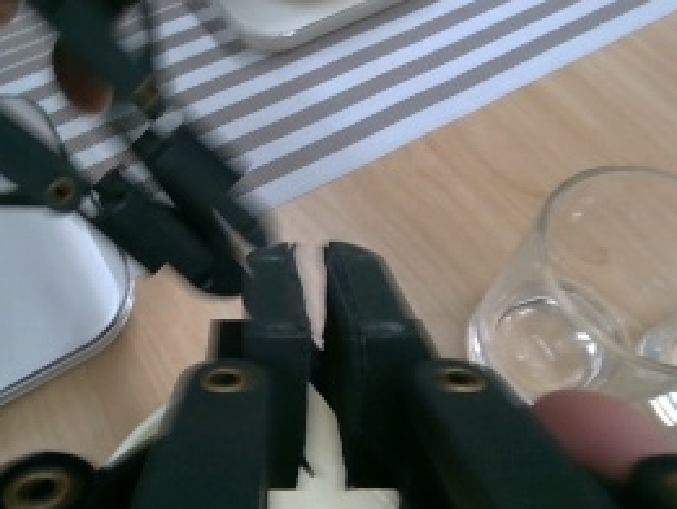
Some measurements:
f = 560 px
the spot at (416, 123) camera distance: 31.6 centimeters
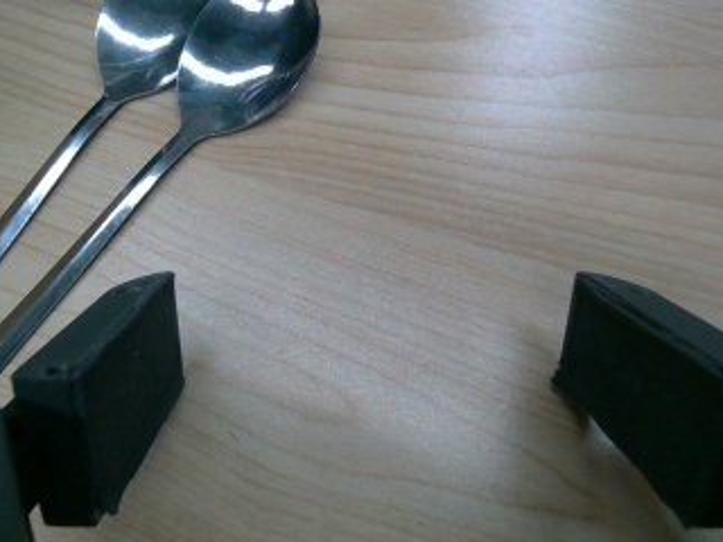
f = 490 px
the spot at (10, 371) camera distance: 9.7 centimeters
